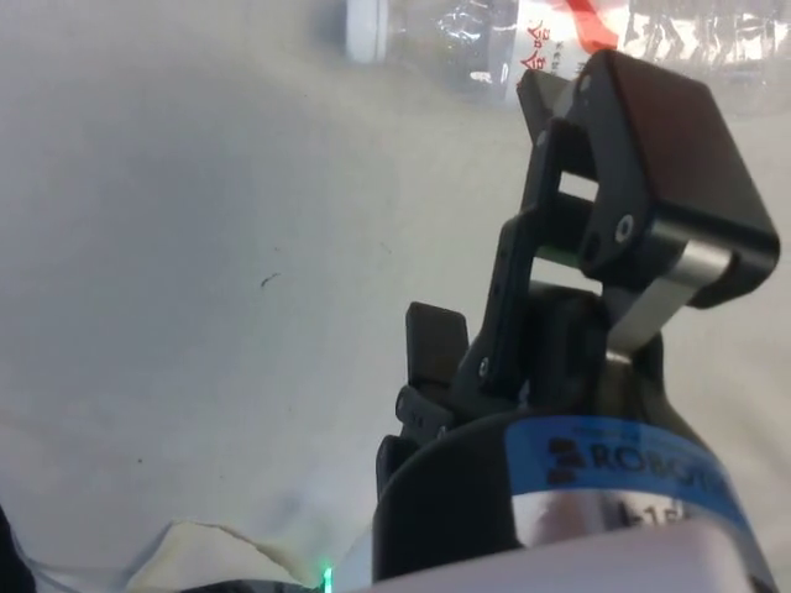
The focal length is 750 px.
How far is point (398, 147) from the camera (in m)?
0.425
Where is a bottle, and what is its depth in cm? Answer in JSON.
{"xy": [476, 46], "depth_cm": 33.2}
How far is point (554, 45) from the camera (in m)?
0.329
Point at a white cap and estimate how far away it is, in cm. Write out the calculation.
Pixel: (361, 52)
Opposite edges: (346, 31), (386, 31)
Size in the image = 386 − 346 = 40 px
Real size ≈ 1.8 cm
Depth = focal length × real size / size in the image = 750 × 1.8 / 40 = 33.8 cm
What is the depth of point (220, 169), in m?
0.427
